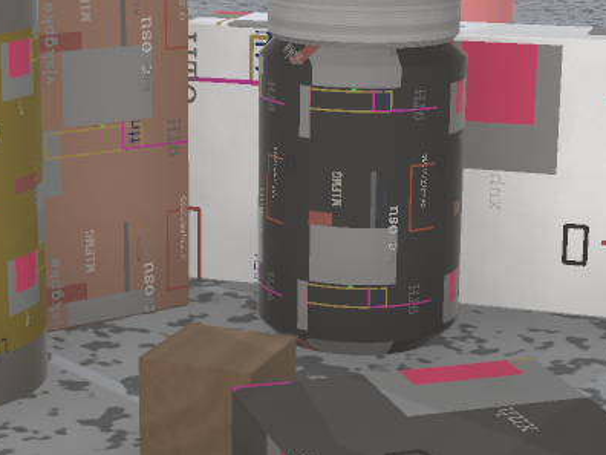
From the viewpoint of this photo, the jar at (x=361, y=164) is 0.455 m away.
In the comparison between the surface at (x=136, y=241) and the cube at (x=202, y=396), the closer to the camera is the cube at (x=202, y=396).
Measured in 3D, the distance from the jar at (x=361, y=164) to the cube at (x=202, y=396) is 0.106 m.
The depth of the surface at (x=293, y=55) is 0.458 m.
